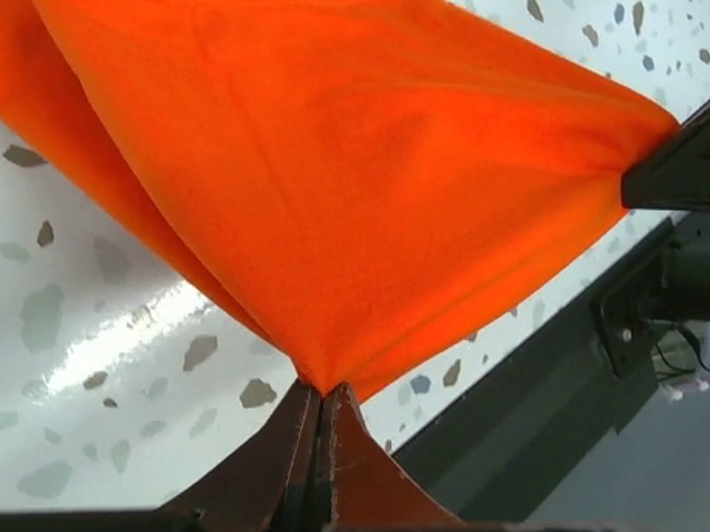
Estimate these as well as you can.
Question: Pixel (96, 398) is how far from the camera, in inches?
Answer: 10.1 in.

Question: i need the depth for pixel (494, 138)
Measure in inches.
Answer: 9.0 in.

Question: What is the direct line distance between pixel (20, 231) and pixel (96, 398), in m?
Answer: 0.076 m.

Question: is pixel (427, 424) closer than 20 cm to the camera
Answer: No.

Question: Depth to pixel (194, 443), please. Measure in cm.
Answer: 28.3 cm.

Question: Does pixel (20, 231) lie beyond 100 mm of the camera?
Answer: Yes.

